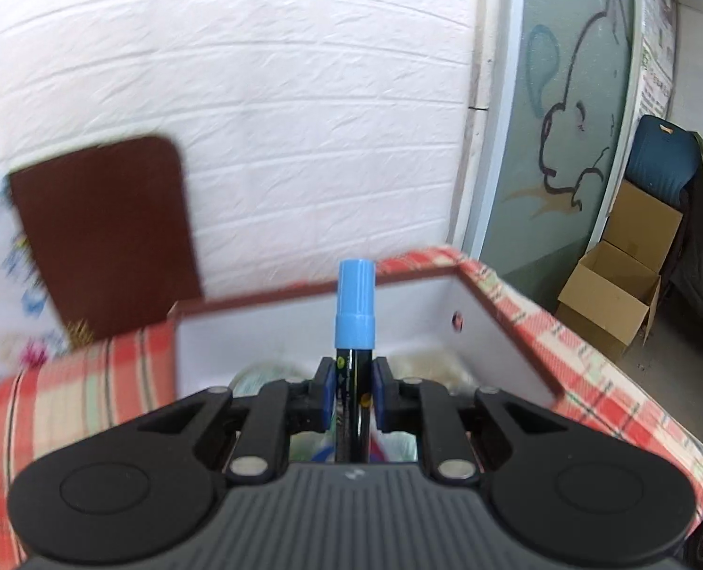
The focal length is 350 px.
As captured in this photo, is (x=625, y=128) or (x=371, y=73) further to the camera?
(x=625, y=128)

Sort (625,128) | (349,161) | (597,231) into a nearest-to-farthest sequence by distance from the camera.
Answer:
(349,161)
(625,128)
(597,231)

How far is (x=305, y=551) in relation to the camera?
4.1cm

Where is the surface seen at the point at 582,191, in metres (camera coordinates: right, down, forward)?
(0.817, -0.329, 1.014)

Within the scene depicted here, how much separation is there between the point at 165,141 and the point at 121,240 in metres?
0.127

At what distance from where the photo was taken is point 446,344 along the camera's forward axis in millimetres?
409

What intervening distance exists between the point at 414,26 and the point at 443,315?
1.429 feet

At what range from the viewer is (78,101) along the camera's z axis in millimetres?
256

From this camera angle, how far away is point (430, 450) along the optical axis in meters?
0.066

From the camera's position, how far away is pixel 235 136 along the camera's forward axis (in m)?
0.392

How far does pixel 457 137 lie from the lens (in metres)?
0.598

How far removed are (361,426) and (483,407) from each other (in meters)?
0.064

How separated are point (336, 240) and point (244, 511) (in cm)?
53.3

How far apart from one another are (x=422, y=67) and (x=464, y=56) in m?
0.106

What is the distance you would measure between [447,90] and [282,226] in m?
0.369

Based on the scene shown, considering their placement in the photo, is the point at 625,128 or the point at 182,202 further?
the point at 625,128

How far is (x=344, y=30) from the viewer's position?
384mm

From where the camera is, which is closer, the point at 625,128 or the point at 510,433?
the point at 510,433

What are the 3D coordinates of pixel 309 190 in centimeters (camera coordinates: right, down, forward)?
(-6.1, -13.7, 49.3)

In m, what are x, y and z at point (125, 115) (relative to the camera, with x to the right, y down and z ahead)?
(-0.254, -0.190, 0.299)

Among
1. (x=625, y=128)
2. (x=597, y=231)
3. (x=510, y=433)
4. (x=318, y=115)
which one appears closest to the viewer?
(x=510, y=433)

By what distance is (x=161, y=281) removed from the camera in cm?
40.2

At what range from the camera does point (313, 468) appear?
60 mm
